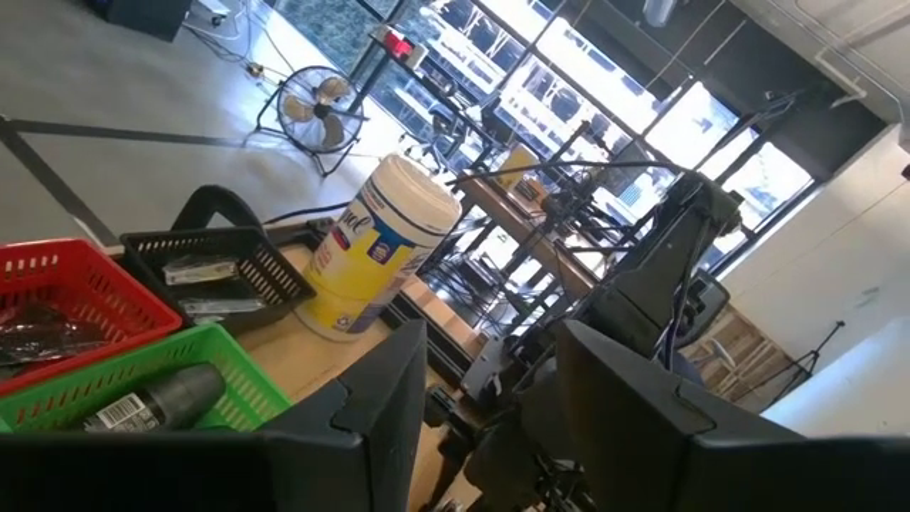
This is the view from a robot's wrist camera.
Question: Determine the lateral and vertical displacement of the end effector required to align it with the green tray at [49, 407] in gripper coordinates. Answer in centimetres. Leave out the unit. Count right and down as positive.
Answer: [-25.0, 11.7]

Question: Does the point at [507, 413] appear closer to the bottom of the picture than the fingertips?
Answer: yes

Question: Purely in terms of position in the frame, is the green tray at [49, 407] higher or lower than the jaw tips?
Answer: lower

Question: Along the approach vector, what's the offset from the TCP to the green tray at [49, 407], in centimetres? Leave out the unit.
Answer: 12.4

